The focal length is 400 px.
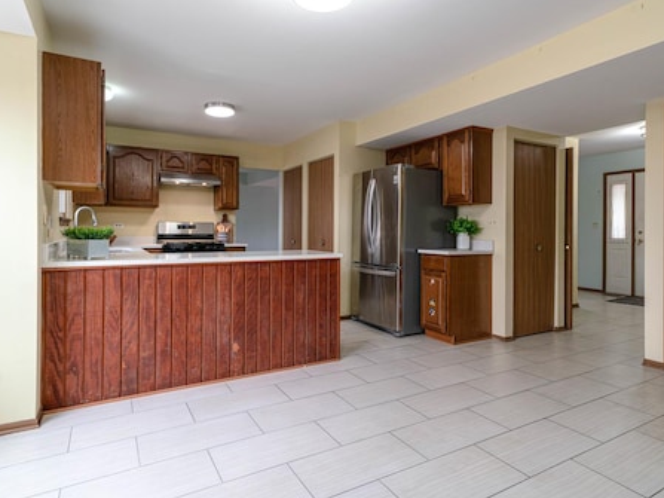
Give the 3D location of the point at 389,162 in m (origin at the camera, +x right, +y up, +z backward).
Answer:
(0.75, 1.14, -5.25)

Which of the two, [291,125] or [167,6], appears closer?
[167,6]

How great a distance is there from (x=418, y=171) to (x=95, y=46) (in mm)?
3143

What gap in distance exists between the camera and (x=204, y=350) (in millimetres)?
2874

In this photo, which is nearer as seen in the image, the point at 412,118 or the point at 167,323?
the point at 167,323

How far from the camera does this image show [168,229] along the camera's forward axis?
554 cm

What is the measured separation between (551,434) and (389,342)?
1.97 m

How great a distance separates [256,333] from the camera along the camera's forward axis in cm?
309

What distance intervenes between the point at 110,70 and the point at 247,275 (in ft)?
7.18

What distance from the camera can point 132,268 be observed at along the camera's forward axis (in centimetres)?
260

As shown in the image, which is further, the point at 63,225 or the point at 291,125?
the point at 291,125

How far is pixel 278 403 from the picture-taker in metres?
2.58

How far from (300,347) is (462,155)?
8.46 feet

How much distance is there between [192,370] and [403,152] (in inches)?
141

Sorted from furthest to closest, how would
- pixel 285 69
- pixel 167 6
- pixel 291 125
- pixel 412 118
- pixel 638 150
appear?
pixel 638 150 → pixel 291 125 → pixel 412 118 → pixel 285 69 → pixel 167 6

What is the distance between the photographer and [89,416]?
235 cm

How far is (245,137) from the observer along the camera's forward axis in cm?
586

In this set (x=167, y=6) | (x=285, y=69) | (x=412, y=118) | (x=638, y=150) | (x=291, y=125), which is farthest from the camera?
(x=638, y=150)

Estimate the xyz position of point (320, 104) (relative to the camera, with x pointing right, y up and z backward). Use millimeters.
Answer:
(-142, 1574, -4292)

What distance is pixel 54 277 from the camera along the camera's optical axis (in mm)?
2374

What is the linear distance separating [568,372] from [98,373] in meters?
3.49

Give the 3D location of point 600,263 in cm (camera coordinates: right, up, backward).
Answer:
(481, -26, -728)

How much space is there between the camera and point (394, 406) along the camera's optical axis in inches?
100
